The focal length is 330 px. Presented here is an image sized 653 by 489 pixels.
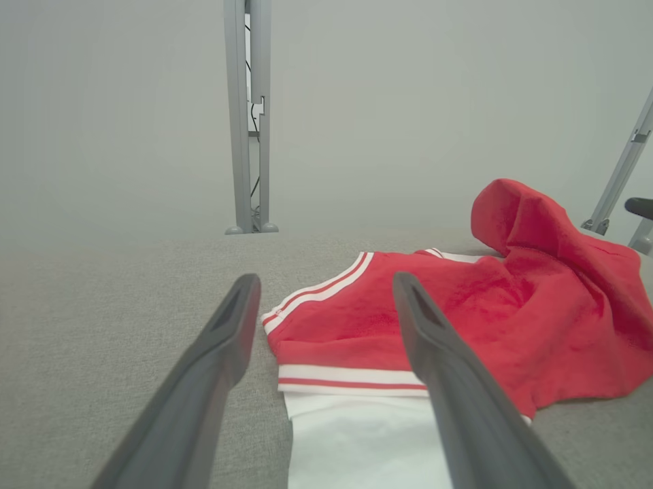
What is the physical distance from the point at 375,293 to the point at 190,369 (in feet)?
0.650

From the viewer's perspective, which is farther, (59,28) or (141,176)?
(141,176)

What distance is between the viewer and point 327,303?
0.254 m

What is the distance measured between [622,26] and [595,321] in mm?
839

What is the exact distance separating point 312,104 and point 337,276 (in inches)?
17.35

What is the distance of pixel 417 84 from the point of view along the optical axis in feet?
2.229

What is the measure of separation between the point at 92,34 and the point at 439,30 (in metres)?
0.596

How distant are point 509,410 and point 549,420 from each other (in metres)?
0.201

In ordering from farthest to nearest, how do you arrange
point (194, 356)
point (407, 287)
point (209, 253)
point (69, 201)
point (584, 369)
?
point (69, 201) → point (209, 253) → point (584, 369) → point (407, 287) → point (194, 356)

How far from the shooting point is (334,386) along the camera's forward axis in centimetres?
20.6

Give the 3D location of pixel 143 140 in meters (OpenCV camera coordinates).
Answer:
(-0.328, -0.187, 0.605)

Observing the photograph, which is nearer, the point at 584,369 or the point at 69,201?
the point at 584,369

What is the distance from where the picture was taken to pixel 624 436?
0.196 meters

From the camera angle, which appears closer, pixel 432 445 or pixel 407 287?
pixel 407 287

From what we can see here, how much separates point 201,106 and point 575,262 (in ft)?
1.982

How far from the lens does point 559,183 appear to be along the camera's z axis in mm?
878

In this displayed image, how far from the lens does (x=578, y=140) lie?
0.827 metres

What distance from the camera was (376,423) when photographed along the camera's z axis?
18.3cm

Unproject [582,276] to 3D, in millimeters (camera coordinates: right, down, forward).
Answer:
(220, 28, 277)

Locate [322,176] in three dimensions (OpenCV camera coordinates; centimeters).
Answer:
(-0.8, -14.8, 73.0)

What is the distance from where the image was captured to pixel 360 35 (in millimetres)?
616

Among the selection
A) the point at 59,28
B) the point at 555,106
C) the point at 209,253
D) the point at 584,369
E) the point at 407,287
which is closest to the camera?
the point at 407,287

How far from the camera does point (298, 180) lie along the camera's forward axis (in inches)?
28.48
